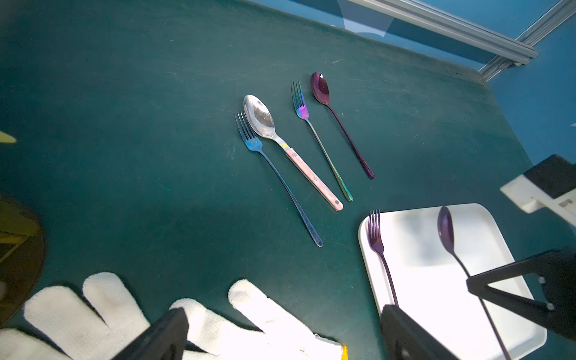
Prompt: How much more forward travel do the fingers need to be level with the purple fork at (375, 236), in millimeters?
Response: About 170 millimeters

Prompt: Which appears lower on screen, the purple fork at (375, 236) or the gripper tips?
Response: The gripper tips

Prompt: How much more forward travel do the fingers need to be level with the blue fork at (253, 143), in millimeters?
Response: About 229 millimeters

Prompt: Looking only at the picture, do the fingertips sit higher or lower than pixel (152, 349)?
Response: Higher

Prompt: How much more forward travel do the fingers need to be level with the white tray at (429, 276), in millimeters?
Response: About 152 millimeters

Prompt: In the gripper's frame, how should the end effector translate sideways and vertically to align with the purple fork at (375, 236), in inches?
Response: Right: 5.2 inches, down: 3.9 inches

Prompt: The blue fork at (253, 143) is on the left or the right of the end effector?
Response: Left

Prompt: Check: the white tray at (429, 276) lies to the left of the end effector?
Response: No

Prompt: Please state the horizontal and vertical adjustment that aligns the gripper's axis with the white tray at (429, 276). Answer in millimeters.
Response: Right: 216 millimeters, down: 154 millimeters

